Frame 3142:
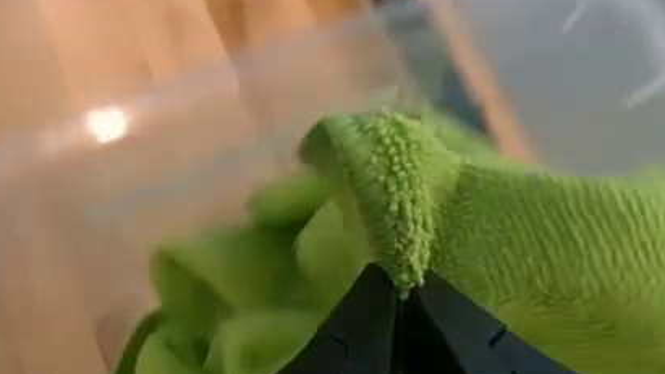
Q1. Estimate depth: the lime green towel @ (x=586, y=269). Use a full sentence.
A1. The lime green towel @ (x=586, y=269) lies at roughly 11.6 centimetres from the camera.

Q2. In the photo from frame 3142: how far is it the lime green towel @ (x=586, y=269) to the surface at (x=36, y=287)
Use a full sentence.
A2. Measured point to point, the lime green towel @ (x=586, y=269) and the surface at (x=36, y=287) are 25.8 centimetres apart.

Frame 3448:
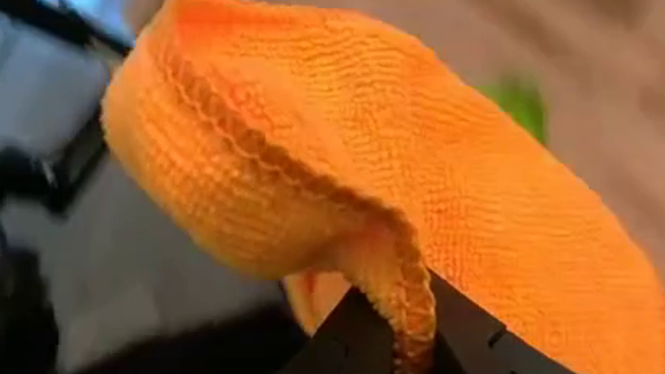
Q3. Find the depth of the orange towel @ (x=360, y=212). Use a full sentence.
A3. Looking through the camera, the orange towel @ (x=360, y=212) is about 8.7 centimetres away.

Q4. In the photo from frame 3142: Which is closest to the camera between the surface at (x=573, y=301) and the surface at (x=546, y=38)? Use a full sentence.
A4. Comparing the surface at (x=573, y=301) with the surface at (x=546, y=38), the nearer to the camera is the surface at (x=573, y=301).

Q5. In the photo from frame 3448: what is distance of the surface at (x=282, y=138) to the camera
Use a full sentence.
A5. The surface at (x=282, y=138) sits 8.8 centimetres from the camera.

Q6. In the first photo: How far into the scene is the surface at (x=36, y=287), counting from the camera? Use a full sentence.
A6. From the look of it, the surface at (x=36, y=287) is 26.7 centimetres from the camera.

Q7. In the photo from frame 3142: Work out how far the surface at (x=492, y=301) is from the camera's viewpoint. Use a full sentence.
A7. From where the picture was taken, the surface at (x=492, y=301) is about 11.6 centimetres away.

